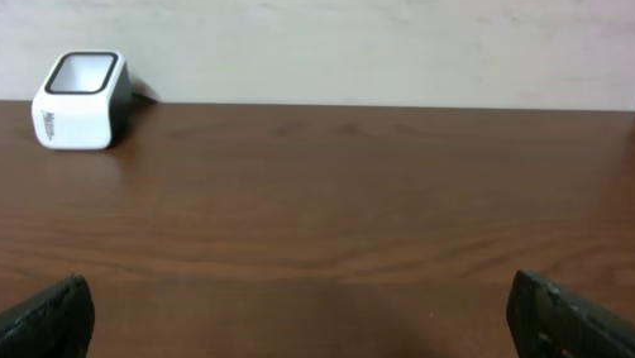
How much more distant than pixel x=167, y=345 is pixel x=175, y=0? 26 centimetres
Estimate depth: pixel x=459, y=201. 43 centimetres
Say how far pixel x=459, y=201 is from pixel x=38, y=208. 42 centimetres
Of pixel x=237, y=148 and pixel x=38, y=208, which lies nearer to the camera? Pixel x=38, y=208
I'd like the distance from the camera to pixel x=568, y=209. 43 centimetres
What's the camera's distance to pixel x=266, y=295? 31 centimetres
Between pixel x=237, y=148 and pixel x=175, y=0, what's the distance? 22 centimetres
